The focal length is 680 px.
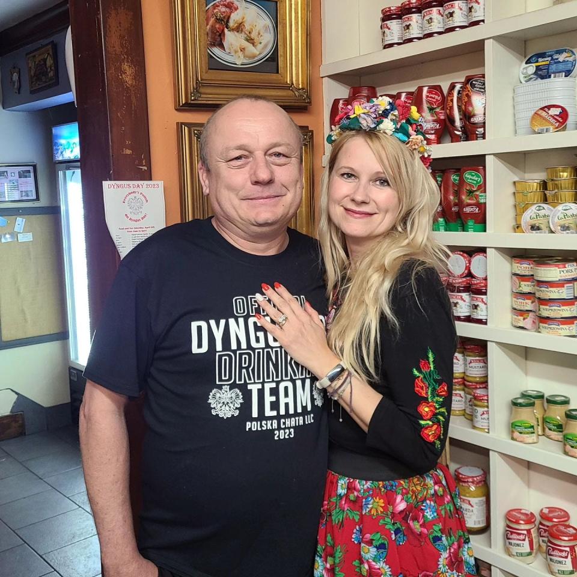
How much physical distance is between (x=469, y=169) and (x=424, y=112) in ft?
0.77

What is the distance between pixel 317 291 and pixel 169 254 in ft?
1.17

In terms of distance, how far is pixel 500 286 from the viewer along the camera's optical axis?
1946 mm

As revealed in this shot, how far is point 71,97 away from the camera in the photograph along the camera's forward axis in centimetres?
434

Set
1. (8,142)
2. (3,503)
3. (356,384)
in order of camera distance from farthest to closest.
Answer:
(8,142) > (3,503) > (356,384)

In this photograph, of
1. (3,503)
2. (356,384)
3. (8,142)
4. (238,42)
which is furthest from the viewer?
(8,142)

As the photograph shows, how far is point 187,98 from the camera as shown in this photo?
196 centimetres

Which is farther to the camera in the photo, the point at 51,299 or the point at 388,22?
the point at 51,299

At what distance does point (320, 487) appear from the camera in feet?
4.83

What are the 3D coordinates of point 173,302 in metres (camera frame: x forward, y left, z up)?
(1.39, 0.23, -0.03)

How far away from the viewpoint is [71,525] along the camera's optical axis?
3.47 metres

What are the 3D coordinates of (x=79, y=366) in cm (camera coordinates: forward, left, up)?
(489, 150, -56)

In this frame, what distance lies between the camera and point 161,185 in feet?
6.35

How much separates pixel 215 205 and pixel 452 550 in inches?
35.8

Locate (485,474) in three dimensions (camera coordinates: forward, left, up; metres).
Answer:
(2.16, -0.62, -0.59)

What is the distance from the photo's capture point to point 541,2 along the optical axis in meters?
1.91

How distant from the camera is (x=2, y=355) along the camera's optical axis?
4789 mm

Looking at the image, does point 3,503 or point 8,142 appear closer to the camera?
point 3,503

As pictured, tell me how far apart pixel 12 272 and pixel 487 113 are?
12.5ft

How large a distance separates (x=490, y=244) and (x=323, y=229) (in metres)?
0.55

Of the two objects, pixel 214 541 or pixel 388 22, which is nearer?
pixel 214 541

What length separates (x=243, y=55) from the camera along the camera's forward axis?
2.09 meters

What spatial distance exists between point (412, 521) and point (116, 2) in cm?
149
